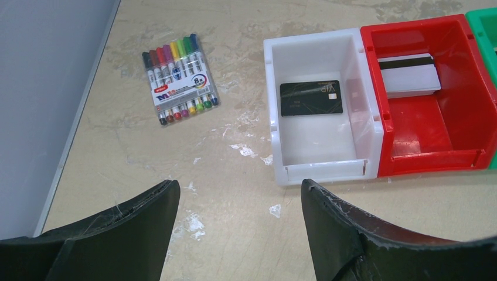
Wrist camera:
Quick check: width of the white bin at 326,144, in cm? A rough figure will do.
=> 12 cm
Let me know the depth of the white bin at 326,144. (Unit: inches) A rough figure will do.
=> 14 in
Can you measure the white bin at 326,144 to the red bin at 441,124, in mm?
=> 153 mm
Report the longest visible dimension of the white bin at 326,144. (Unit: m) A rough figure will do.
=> 0.18 m
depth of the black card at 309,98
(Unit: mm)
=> 368 mm
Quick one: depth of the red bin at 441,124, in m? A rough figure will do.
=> 0.33 m
